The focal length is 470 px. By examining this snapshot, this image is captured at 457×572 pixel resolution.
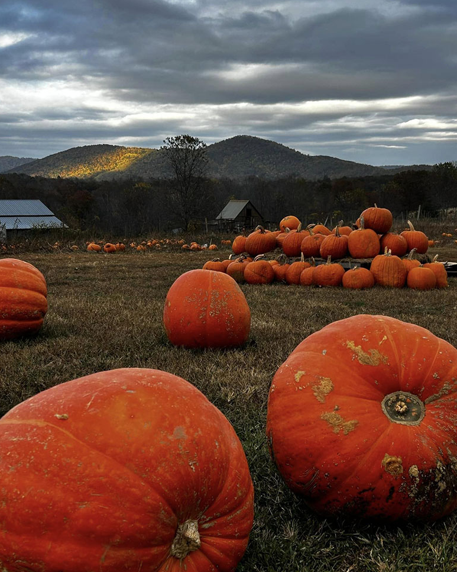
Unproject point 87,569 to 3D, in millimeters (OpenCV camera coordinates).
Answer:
(-421, 843, 1401)

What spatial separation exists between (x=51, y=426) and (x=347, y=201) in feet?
192

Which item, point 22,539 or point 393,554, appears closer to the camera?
point 22,539

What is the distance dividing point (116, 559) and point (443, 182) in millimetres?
62437

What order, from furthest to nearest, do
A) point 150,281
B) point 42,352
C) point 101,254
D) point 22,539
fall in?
1. point 101,254
2. point 150,281
3. point 42,352
4. point 22,539

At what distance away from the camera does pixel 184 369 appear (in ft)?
13.1

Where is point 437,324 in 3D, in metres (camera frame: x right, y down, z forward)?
(2.70, 0.49, 6.12)

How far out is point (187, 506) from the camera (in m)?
1.57

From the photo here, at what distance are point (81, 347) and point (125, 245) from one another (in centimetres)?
2053

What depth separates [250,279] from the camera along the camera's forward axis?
35.0 ft

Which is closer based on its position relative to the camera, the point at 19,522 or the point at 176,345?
the point at 19,522

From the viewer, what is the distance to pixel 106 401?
1.68 meters

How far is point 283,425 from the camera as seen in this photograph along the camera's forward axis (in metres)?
2.19

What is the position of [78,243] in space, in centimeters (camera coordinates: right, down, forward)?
(-758, -213, 2393)

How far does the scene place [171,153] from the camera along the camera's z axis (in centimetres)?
3781

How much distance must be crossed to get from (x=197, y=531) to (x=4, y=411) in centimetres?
208

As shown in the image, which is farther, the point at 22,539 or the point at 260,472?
the point at 260,472

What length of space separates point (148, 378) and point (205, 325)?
2.77 m

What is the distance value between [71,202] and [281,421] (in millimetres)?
55490

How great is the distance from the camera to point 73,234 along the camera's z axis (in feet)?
82.8

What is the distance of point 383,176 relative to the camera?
73978 millimetres

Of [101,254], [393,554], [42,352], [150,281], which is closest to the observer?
[393,554]

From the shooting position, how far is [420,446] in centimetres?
198
